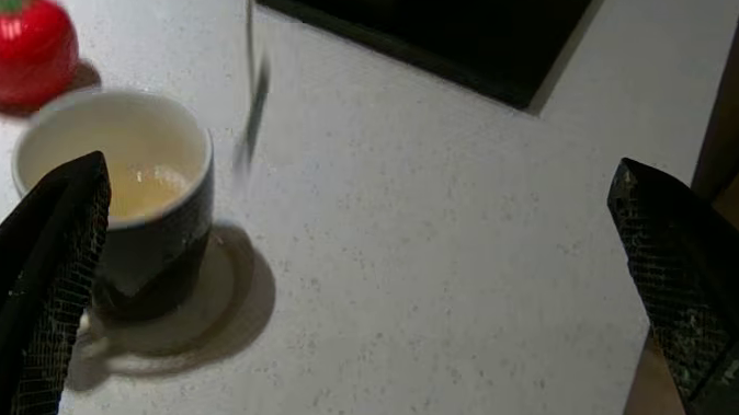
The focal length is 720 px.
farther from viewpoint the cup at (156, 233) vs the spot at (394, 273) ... The spot at (394, 273).
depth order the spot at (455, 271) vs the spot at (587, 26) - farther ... The spot at (587, 26).
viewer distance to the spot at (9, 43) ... 42.7 centimeters.
